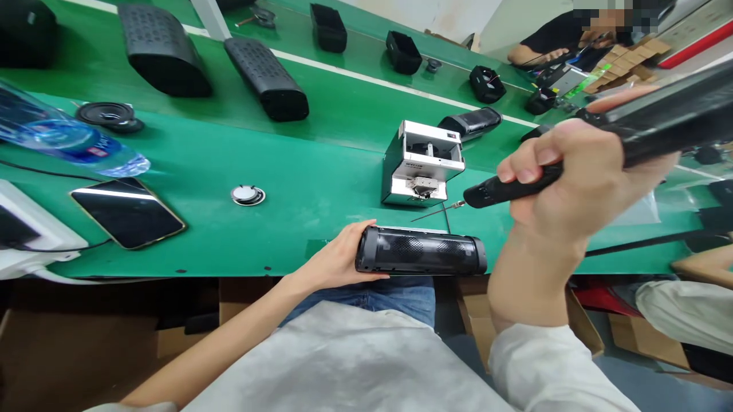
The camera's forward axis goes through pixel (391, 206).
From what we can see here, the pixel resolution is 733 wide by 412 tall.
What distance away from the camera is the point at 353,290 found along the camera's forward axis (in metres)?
0.450

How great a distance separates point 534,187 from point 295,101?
0.506m

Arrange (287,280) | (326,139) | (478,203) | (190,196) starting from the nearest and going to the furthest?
(478,203)
(287,280)
(190,196)
(326,139)

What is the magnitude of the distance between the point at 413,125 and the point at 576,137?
29.1cm

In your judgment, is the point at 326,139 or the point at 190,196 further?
the point at 326,139

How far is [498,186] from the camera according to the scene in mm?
168

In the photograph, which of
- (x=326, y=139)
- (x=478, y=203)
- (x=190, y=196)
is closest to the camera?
(x=478, y=203)

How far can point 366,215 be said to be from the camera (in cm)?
39.6

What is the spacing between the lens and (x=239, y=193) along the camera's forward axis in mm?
324

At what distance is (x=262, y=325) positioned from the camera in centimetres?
25.3

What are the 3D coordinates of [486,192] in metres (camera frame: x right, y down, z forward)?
(0.095, -0.018, 0.179)

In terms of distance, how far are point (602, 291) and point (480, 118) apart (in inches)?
62.15

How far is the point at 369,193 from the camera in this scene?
425 millimetres

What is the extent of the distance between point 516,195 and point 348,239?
239 mm

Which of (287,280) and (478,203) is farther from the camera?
(287,280)

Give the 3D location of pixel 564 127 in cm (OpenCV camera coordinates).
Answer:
(10.9, -6.5, 11.2)

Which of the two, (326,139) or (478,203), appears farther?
(326,139)

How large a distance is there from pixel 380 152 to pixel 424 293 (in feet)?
1.738

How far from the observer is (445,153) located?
1.305 ft

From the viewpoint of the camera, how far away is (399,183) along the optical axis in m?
0.362

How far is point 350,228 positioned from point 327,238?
7.9 centimetres

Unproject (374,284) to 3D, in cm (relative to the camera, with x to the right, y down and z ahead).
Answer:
(-4.5, 27.5, 47.4)

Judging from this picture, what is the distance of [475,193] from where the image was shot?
0.191 meters
